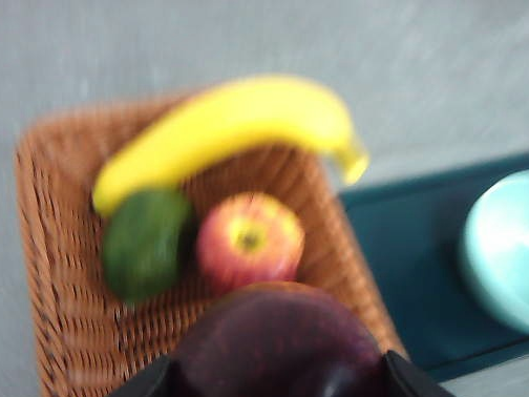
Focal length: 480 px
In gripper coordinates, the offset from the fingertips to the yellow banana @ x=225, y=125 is 38 millimeters left, 39 millimeters up and 225 millimeters forward.
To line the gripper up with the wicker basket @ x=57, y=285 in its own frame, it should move 136 millimeters left and 49 millimeters down.
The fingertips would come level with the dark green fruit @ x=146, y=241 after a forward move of 180 millimeters.
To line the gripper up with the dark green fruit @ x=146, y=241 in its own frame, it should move 85 millimeters left and 28 millimeters down.
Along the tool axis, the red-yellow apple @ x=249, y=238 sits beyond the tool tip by 175 millimeters.
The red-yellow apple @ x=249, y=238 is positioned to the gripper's left.
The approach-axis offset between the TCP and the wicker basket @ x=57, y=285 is 160 millimeters.
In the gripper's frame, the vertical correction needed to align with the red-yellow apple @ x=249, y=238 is 25 millimeters down.
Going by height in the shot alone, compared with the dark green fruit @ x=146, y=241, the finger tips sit lower.
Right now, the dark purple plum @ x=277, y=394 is 25 millimeters from the gripper tips.
